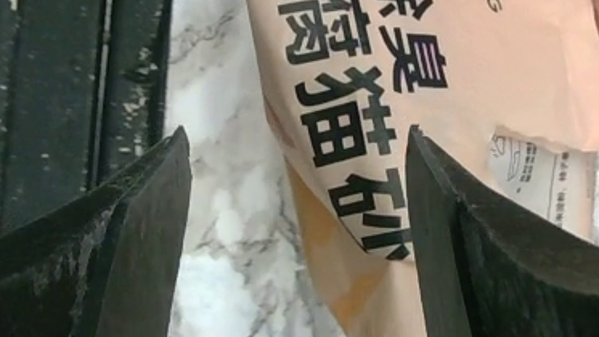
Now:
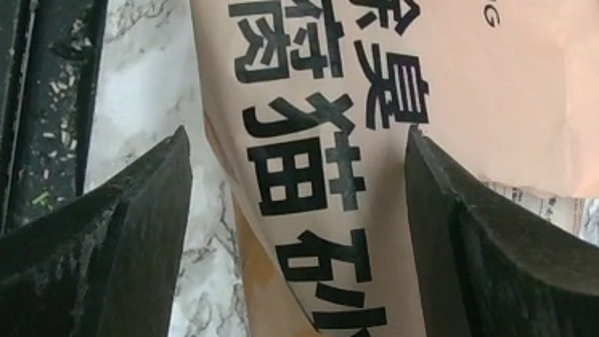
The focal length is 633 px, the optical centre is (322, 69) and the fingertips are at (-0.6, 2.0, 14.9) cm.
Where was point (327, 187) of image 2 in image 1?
[365, 138]
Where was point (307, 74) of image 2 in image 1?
[343, 54]
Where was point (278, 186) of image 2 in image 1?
[327, 142]
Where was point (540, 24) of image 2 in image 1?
[536, 7]
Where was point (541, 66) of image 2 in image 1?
[541, 41]
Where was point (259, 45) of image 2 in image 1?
[304, 35]
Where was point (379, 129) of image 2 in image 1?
[405, 92]
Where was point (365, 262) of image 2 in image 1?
[399, 193]
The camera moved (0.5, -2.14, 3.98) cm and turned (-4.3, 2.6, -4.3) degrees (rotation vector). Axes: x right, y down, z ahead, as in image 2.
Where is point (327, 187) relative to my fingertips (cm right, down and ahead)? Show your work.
Match in image 1: (365, 138)
Lens distortion: small
Corrected for the turn = (365, 138) rotated by (4.3, -2.6, 4.3) degrees = (333, 92)
Disparity in y = 92 - 187 = -95 px
Pixels from centre = 92 - 69 = 23 px
Depth = (focal length · move down - pixels from centre · move ahead) / disparity = (633 · (-2.14) - 23 · 3.98) / (-95) = (-1354.62 - 91.54) / (-95) = -1446.16 / (-95) = 15.2 cm
Right of the camera = (x - centre x) · depth / focal length = (327 - 322) · 15.2 / 633 = 0.1 cm
Down from the camera = (y - centre y) · depth / focal length = (187 - 69) · 15.2 / 633 = 2.8 cm
Offset = (right, down, depth) - fingertips = (0.1, 2.8, 15.2) - (-0.6, 2.0, 14.9) = (0.7, 0.8, 0.3) cm
Between the fingers? yes
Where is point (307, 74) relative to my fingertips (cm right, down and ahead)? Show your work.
Match in image 1: (343, 54)
Lens distortion: small
Corrected for the turn = (343, 54) rotated by (4.3, -2.6, 4.3) degrees = (317, 7)
Disparity in y = 7 - 74 = -67 px
Pixels from centre = 7 - 69 = -62 px
Depth = (focal length · move down - pixels from centre · move ahead) / disparity = (633 · (-2.14) - (-62) · 3.98) / (-67) = (-1354.62 - (-246.76)) / (-67) = -1107.86 / (-67) = 16.5 cm
Right of the camera = (x - centre x) · depth / focal length = (307 - 322) · 16.5 / 633 = -0.4 cm
Down from the camera = (y - centre y) · depth / focal length = (74 - 69) · 16.5 / 633 = 0.1 cm
Offset = (right, down, depth) - fingertips = (-0.4, 0.1, 16.5) - (-0.6, 2.0, 14.9) = (0.2, -1.9, 1.6) cm
Between the fingers? no
